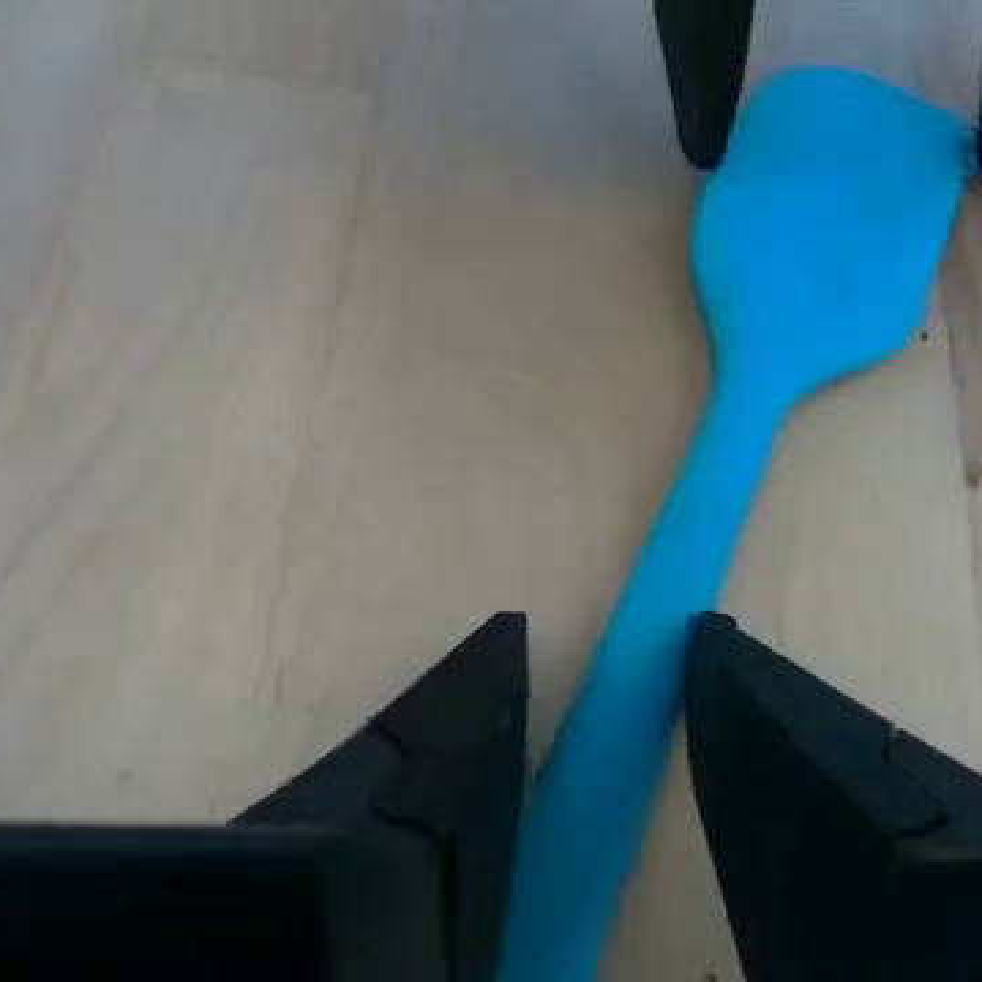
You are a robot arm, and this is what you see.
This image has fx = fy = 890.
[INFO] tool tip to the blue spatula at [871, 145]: 0.091 m
